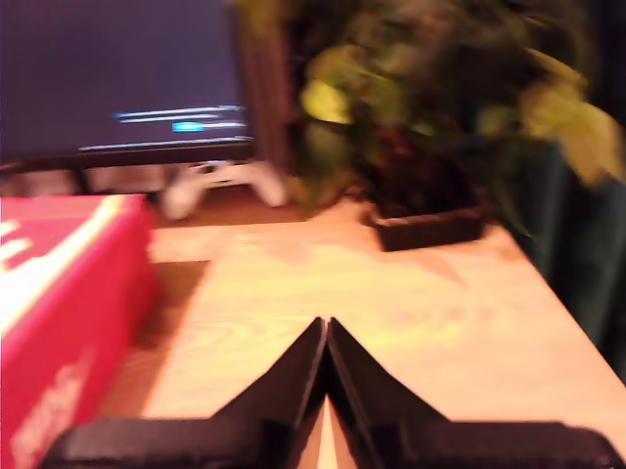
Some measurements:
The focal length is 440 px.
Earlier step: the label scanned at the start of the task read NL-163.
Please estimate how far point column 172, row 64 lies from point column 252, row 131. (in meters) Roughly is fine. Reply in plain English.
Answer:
It's about 0.09m.
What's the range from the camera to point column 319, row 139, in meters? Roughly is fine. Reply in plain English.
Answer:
I'd estimate 0.45m.
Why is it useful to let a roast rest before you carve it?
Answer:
Resting lets the juices settle back through the meat, so less runs out when it is carved.
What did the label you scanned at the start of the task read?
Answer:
The label read NL-163.
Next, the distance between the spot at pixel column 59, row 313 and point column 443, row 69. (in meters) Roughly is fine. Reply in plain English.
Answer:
My estimate is 0.35m.
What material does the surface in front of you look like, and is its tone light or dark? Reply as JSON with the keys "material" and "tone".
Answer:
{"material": "wood", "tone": "light"}
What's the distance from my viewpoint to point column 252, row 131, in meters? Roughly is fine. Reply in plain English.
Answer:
Approximately 0.45m.
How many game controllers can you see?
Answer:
You can see one game controller.
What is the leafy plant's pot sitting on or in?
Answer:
The plant's pot is sitting on a dark tray or saucer on the wooden surface.
